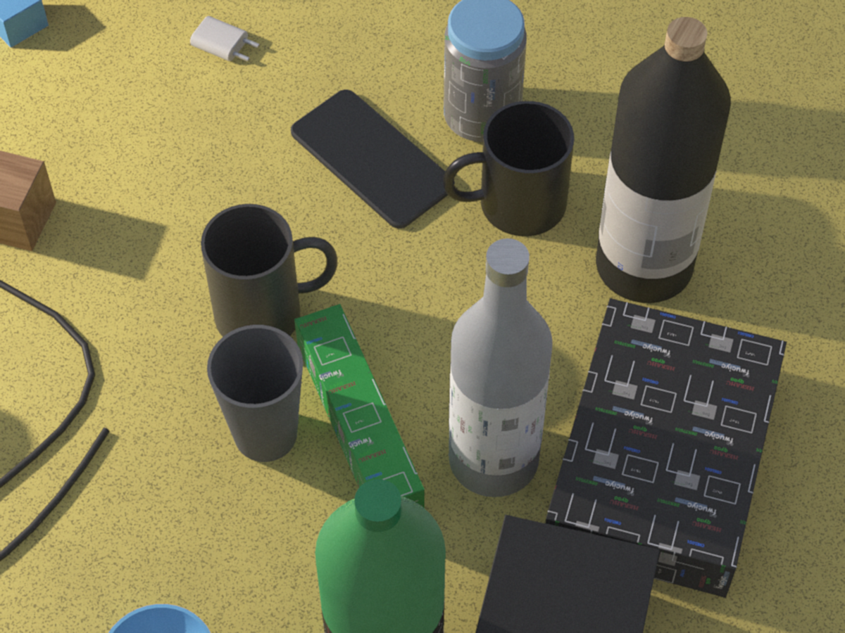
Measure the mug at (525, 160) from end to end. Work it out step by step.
True size ≈ 11.8 cm
Edges: (487, 218), (559, 111)
Apparent size = √((559 - 487)² + (218 - 111)²) = 129 px
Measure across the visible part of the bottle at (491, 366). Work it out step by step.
True size ≈ 7.4 cm
Edges: (451, 362), (549, 373)
Apparent size = √((549 - 451)² + (373 - 362)²) = 99 px
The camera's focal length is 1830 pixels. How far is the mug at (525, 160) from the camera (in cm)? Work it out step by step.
Distance from the camera = focal length · true size / apparent size = 1830 · 11.8 / 129 = 167.4 cm
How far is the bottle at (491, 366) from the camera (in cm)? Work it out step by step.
Distance from the camera = focal length · true size / apparent size = 1830 · 7.4 / 99 = 136.8 cm
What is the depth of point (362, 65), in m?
1.755
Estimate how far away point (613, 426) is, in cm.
148.1
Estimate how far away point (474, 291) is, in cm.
161.8
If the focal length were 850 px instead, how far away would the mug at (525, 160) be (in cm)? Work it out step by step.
Distance from the camera = focal length · true size / apparent size = 850 · 11.8 / 129 = 77.8 cm
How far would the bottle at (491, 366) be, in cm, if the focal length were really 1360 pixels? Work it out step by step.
Distance from the camera = focal length · true size / apparent size = 1360 · 7.4 / 99 = 101.7 cm
